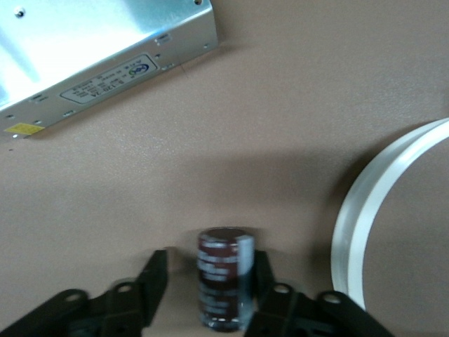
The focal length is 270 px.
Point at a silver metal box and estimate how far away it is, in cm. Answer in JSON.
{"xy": [91, 49], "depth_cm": 11.9}
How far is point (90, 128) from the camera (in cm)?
15.9
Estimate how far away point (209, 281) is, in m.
0.139
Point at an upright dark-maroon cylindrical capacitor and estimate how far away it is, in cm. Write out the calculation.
Position in the image: (224, 277)
Edge pixels: (198, 279), (251, 279)
Apparent size = 251 − 198 = 53 px
True size ≈ 2.8 cm
Depth = focal length × true size / apparent size = 270 × 2.8 / 53 = 14.3 cm
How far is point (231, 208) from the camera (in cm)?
15.8
